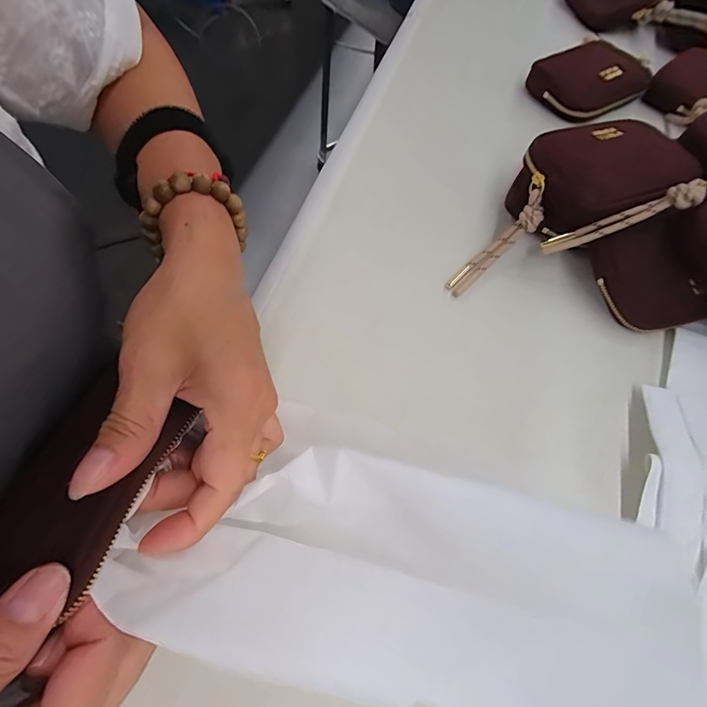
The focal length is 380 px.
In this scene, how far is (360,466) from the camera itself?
17.9 centimetres

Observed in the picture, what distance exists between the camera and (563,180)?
26.7cm

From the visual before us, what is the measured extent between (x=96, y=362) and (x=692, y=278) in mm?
368

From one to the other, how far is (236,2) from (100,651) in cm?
228.7

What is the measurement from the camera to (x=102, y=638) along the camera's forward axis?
0.14 meters

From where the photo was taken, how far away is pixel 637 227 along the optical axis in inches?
10.31

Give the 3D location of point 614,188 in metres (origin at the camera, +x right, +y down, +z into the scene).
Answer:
(0.180, -0.114, 0.265)

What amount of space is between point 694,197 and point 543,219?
0.09 m

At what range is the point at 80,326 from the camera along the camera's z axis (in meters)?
0.17

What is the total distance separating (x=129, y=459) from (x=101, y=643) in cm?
6.5

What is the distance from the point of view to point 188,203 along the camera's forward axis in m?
0.19

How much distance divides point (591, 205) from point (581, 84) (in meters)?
0.19

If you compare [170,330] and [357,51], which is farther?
[357,51]

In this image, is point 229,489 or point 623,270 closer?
point 229,489

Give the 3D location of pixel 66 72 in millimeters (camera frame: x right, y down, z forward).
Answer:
(-147, -143, 195)

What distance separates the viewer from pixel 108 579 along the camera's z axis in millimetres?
150

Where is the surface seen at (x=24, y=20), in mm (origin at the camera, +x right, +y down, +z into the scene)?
(-147, -149, 171)

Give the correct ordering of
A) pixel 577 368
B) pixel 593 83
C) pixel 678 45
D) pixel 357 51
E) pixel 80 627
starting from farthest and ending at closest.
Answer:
pixel 357 51
pixel 678 45
pixel 593 83
pixel 577 368
pixel 80 627

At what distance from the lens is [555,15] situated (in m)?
0.49

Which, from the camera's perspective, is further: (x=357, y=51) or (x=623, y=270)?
(x=357, y=51)

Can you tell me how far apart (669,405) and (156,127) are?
0.35 m

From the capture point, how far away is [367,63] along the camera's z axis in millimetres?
1621

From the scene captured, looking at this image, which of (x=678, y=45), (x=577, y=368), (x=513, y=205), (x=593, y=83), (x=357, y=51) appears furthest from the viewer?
(x=357, y=51)
